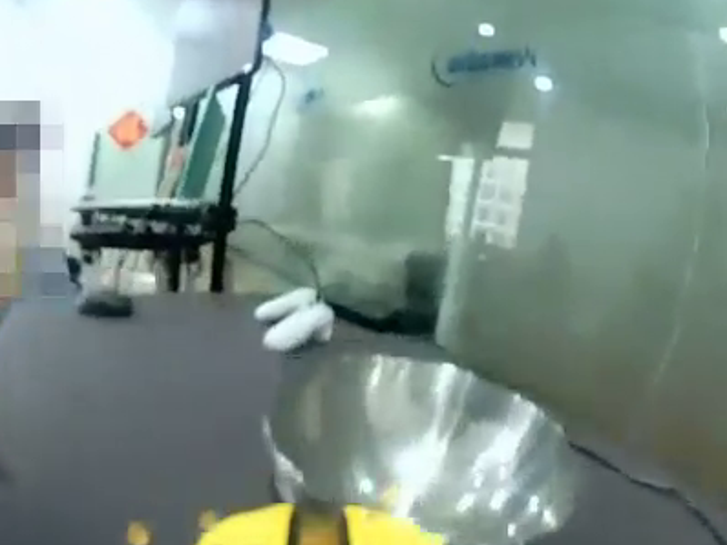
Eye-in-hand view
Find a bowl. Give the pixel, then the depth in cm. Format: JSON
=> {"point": [422, 456], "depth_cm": 26.2}
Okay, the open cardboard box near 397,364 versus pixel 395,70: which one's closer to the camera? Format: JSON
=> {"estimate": null}
